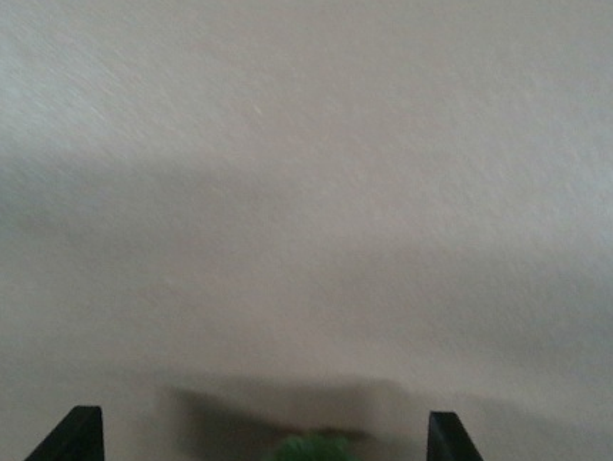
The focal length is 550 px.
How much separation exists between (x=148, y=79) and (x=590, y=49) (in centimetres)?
12.9

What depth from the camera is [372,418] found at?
0.168m

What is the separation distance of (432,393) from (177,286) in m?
0.084

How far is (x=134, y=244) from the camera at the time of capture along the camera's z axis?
6.61 inches

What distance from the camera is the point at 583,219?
161mm

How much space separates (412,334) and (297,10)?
4.00 inches

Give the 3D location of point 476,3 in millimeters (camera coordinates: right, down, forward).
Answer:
(49, -65, 159)

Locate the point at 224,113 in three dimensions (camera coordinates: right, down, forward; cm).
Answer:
(-2.4, -3.5, 16.4)

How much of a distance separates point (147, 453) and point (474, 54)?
156mm

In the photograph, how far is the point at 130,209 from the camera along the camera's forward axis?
16.7 cm

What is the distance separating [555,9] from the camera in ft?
0.517

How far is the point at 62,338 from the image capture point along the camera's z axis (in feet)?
0.561

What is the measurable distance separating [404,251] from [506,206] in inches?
1.29

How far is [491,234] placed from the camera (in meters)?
0.163

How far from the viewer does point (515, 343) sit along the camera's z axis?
0.541ft

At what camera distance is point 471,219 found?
0.535 ft

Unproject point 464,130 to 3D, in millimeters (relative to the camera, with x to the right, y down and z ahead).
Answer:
(46, -29, 161)

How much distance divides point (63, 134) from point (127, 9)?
4.2 centimetres
